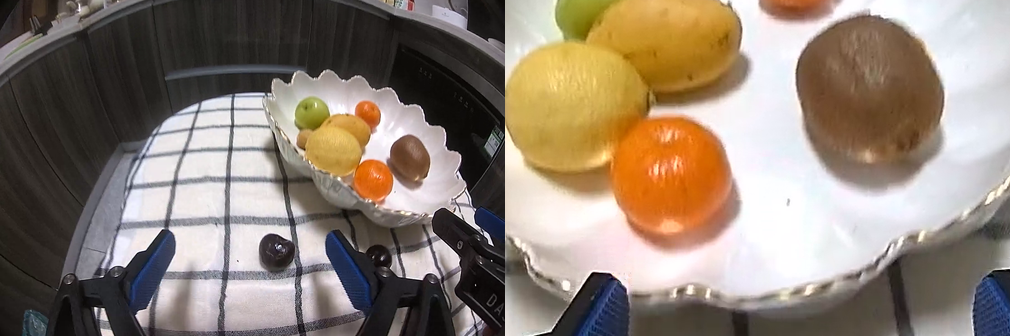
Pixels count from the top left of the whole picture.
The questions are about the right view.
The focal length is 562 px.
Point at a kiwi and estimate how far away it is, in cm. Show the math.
Location: (869, 87)
Edge pixels: (851, 18), (888, 161)
Apparent size = √((888 - 851)² + (161 - 18)²) = 148 px
Physical size ≈ 5.9 cm
Depth = focal length · physical size / apparent size = 562 · 5.9 / 148 = 22.4 cm
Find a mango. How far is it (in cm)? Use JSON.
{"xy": [670, 40], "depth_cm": 24.2}
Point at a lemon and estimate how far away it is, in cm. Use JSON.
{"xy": [575, 118], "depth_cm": 20.5}
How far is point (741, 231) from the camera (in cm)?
21.6
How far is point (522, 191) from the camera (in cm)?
20.8
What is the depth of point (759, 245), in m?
0.211
